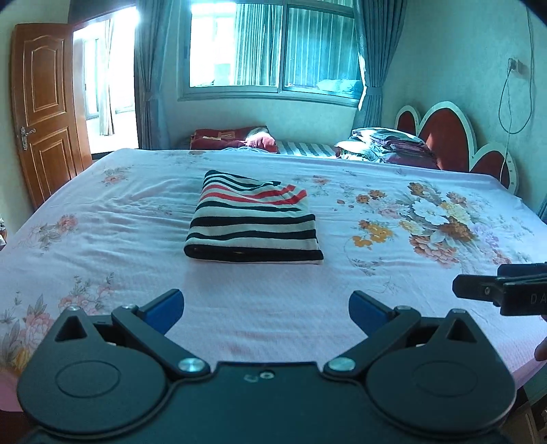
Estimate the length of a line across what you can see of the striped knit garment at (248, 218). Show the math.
True size ≈ 20.8 cm
Edge pixels: (193, 213), (315, 225)
Size in the image = √((315 − 193)² + (225 − 213)²) = 123 px
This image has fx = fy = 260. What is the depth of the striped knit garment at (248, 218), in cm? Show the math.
Distance from the camera = focal length × true size / size in the image = 260 × 20.8 / 123 = 44.0 cm
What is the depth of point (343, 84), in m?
1.99
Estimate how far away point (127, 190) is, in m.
0.56
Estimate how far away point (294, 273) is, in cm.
38.3
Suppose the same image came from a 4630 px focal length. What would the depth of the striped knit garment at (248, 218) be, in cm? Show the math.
Distance from the camera = focal length × true size / size in the image = 4630 × 20.8 / 123 = 783.0 cm
